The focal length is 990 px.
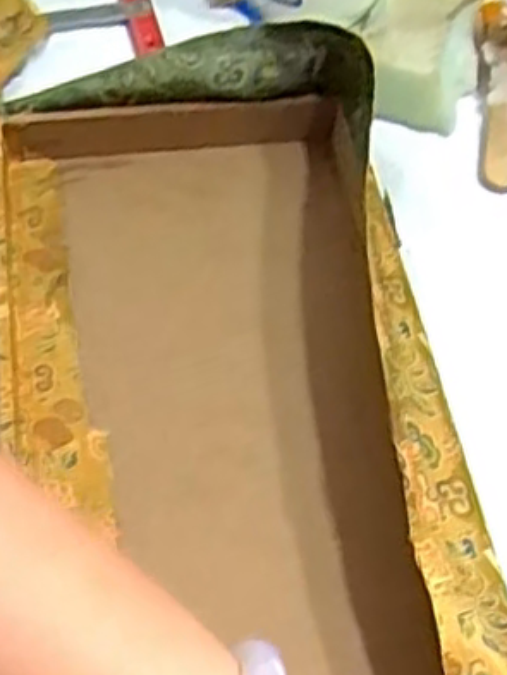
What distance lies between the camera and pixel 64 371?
0.416 m

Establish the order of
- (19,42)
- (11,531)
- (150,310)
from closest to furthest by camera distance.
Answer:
(11,531) < (150,310) < (19,42)

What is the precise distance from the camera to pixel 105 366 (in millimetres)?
425

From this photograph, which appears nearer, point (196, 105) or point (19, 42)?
point (196, 105)

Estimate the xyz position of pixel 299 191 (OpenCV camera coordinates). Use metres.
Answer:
(0.021, -0.068, 0.496)

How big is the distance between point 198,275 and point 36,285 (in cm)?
7.3

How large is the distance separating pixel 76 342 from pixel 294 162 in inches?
5.90

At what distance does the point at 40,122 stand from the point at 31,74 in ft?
0.256

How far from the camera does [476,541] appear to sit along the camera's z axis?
34.0cm

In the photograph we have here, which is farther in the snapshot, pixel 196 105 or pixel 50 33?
pixel 50 33

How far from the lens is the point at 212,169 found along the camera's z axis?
501 millimetres

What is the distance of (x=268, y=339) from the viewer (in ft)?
1.426

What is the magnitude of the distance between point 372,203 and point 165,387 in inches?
4.51

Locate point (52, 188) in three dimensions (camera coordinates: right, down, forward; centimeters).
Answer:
(-9.8, -7.1, 49.1)

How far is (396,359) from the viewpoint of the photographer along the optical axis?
0.381 m

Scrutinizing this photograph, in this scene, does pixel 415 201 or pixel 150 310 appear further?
pixel 415 201

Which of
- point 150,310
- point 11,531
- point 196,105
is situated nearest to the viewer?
point 11,531

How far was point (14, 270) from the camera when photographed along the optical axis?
0.452 m

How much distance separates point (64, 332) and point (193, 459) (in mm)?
84

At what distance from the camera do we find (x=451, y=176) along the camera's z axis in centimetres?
51.4

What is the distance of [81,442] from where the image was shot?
392 mm

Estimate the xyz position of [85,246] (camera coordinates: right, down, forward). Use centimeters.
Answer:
(-7.9, -4.2, 47.1)

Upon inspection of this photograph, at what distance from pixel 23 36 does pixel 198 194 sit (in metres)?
0.142
